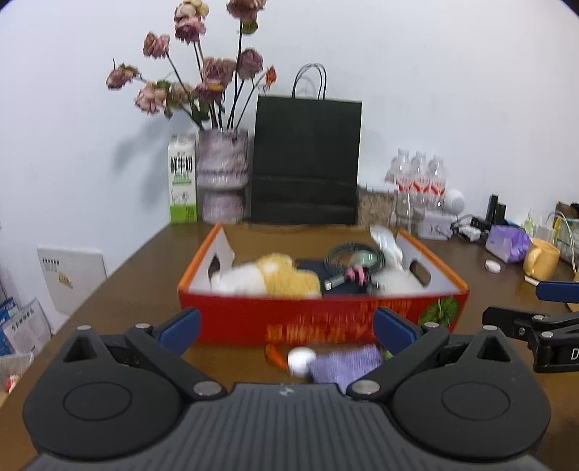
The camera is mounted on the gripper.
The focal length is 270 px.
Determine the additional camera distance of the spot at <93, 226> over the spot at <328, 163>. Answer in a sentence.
That's about 163 millimetres.

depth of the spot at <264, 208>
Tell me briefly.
653 millimetres from the camera.

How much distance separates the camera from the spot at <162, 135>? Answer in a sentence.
The spot at <162, 135> sits about 689 millimetres away.

